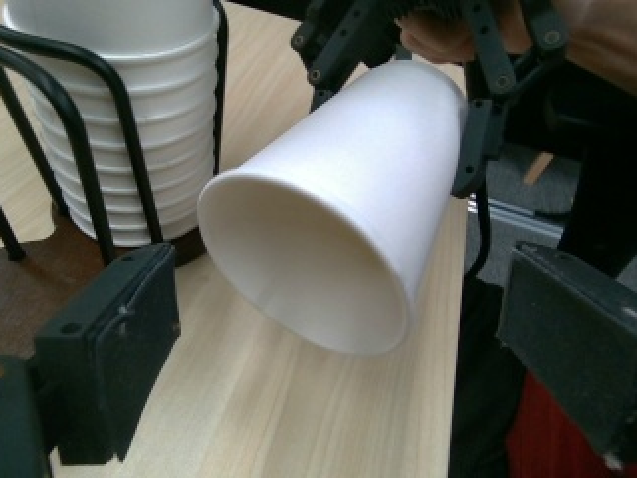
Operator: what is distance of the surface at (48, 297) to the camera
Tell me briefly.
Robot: The surface at (48, 297) appears at a camera distance of 212mm.
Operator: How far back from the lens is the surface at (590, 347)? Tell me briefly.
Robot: The distance between the lens and the surface at (590, 347) is 74mm.
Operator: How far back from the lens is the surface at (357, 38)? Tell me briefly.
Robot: From the lens, the surface at (357, 38) is about 203mm away.
